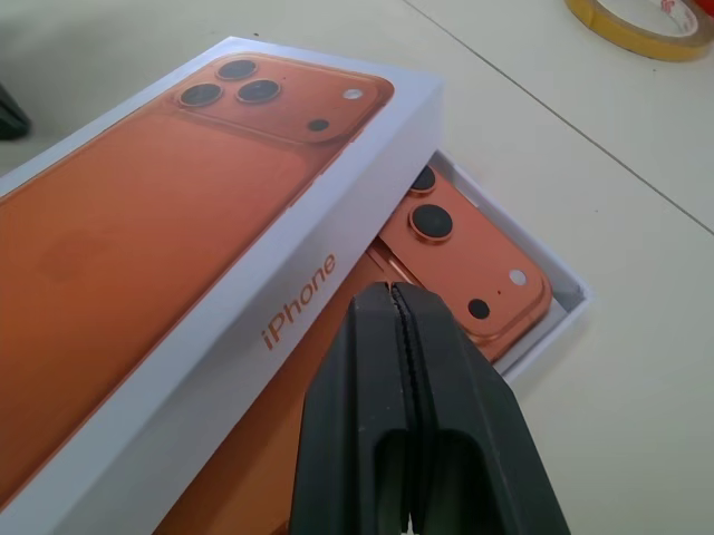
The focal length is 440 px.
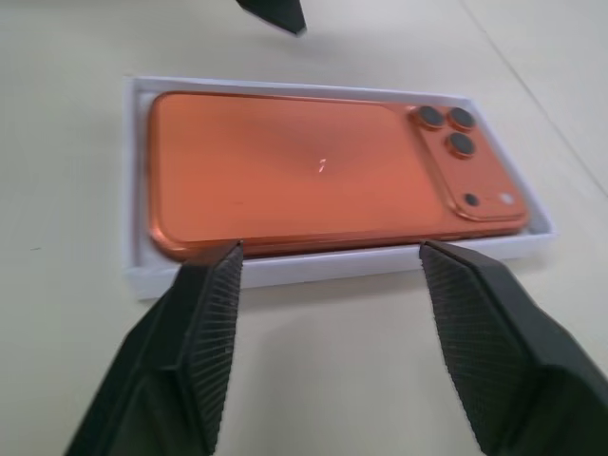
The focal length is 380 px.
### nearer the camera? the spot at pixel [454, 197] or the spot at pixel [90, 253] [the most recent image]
spot at pixel [90, 253]

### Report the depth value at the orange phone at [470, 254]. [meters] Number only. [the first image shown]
0.144

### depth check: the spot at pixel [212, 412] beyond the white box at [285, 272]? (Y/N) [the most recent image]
N

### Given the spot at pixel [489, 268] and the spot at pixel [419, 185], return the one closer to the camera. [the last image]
spot at pixel [489, 268]

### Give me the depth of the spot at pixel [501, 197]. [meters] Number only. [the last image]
0.173

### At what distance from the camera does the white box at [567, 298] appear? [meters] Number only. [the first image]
0.154

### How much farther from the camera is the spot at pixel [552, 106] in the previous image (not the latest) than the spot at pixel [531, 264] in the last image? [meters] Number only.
0.055

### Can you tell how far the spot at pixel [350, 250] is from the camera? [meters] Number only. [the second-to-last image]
0.125

